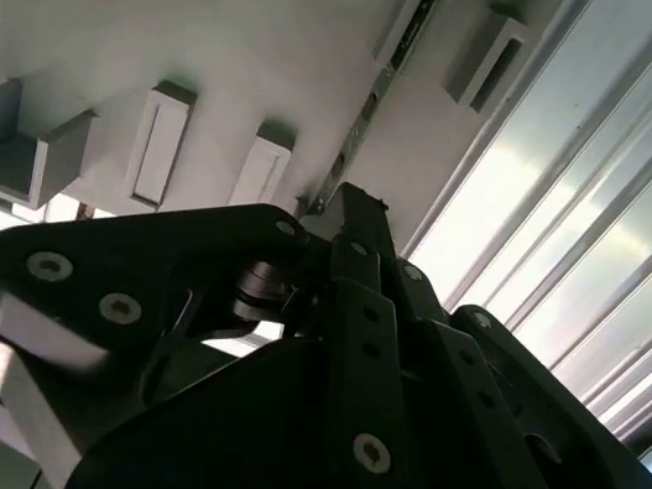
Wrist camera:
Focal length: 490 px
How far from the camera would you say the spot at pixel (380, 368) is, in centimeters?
about 8.2 centimeters

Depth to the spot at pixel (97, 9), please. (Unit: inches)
about 7.8 inches

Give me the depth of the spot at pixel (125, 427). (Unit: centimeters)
about 6.2 centimeters

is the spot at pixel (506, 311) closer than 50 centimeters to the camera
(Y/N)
Y

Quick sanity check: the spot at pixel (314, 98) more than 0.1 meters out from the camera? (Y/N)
Y

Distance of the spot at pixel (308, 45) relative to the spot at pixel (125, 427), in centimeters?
about 17.7 centimeters

